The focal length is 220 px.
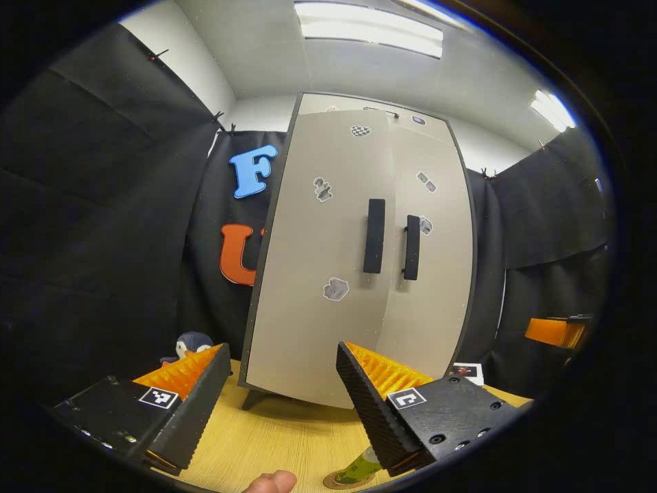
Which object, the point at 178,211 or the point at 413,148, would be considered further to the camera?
the point at 178,211

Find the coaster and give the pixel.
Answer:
(338,481)

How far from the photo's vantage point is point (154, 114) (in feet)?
1.553

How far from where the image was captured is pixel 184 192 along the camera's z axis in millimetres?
762

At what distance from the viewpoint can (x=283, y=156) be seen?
1.617ft

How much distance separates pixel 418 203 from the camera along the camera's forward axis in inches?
18.20

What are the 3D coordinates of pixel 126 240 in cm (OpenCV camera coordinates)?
(-64.7, -2.5, 48.7)

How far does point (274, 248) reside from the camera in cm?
44.0

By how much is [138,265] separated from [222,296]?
400 mm

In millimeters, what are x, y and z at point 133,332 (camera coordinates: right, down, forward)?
(-667, 356, 484)

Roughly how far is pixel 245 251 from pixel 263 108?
1.586m

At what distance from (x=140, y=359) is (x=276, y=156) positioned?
121.8 cm

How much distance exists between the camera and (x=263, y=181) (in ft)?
3.177

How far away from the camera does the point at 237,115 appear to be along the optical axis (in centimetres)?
150.9

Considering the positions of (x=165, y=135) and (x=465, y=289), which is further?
(x=165, y=135)

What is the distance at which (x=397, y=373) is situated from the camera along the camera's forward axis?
99 mm

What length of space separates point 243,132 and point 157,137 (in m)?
0.564

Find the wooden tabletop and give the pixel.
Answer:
(273,438)

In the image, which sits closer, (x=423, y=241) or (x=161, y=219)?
(x=423, y=241)
